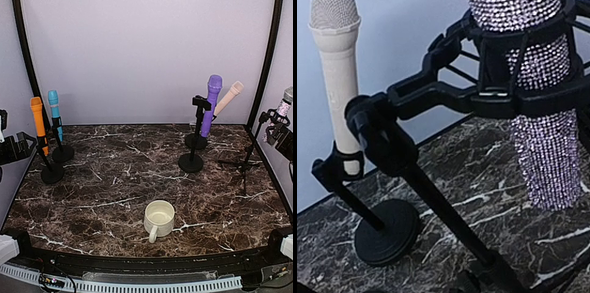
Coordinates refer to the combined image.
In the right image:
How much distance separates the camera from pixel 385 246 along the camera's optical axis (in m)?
0.50

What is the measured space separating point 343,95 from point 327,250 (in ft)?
1.07

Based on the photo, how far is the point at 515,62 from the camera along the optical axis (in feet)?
0.45

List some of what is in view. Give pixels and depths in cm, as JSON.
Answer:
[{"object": "tripod stand", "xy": [508, 275], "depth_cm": 26.2}]

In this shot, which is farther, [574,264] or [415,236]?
[415,236]

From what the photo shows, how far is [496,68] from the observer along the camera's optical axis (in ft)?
0.49

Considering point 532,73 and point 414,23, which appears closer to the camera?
point 532,73

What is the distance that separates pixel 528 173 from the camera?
212mm

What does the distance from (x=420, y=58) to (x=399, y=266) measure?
1.054 feet

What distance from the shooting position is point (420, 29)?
54.7 centimetres

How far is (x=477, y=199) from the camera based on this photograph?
501 millimetres

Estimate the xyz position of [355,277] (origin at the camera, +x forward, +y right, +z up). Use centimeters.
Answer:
(50.9, -13.0, -19.4)

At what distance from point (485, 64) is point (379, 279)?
1.358ft

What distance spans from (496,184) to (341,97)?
0.25m

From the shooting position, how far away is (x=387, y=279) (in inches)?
18.92

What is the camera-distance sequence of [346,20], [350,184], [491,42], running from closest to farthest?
[491,42], [346,20], [350,184]

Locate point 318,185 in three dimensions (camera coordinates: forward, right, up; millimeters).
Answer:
(687, -246, -76)

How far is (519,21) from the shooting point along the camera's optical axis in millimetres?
139
